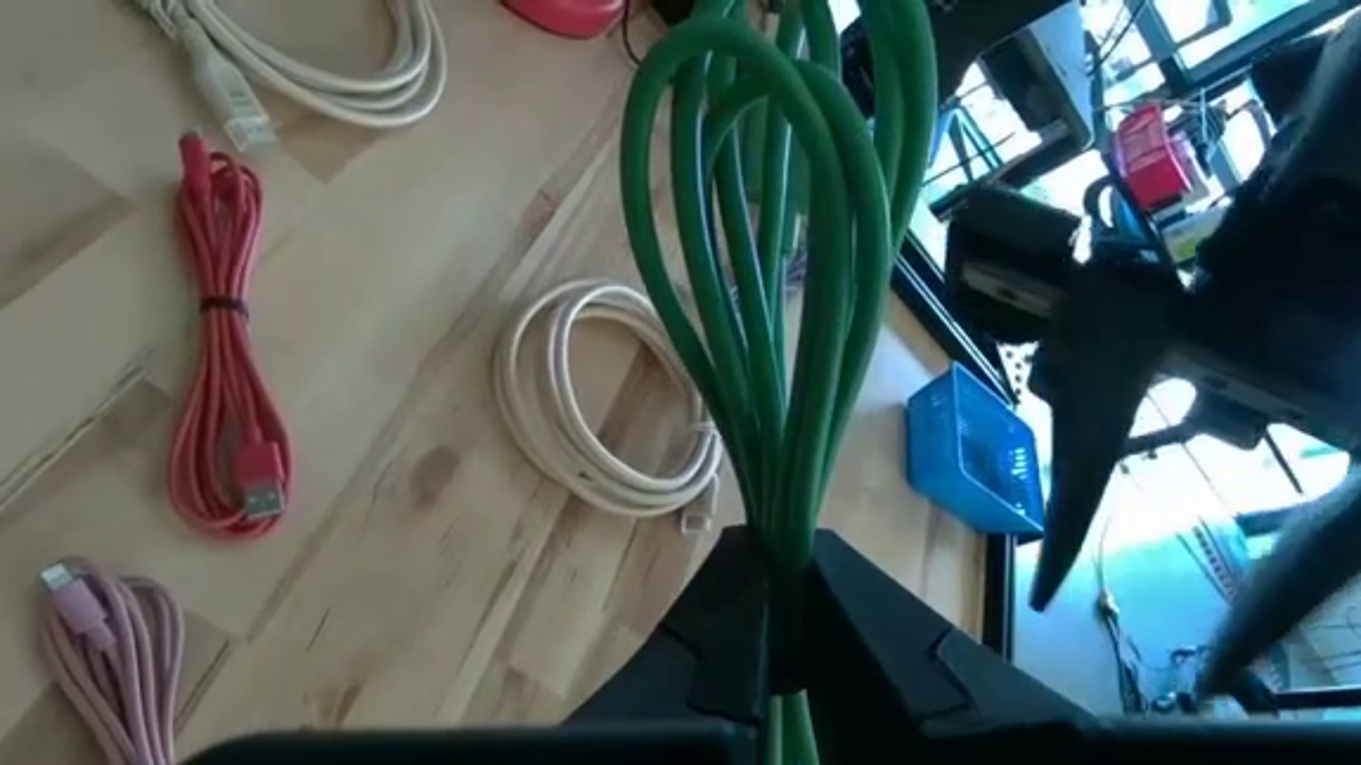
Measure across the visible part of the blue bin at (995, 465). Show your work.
Real size ≈ 13.6 cm
Edges: (975, 377), (975, 526)
Apparent size = 526 - 377 = 149 px
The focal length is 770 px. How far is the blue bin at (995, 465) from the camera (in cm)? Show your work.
Depth = focal length * real size / apparent size = 770 * 13.6 / 149 = 70.3 cm
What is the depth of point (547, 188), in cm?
46.6
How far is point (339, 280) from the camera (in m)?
0.352
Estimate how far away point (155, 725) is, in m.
0.250
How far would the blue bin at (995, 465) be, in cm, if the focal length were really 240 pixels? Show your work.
Depth = focal length * real size / apparent size = 240 * 13.6 / 149 = 21.9 cm
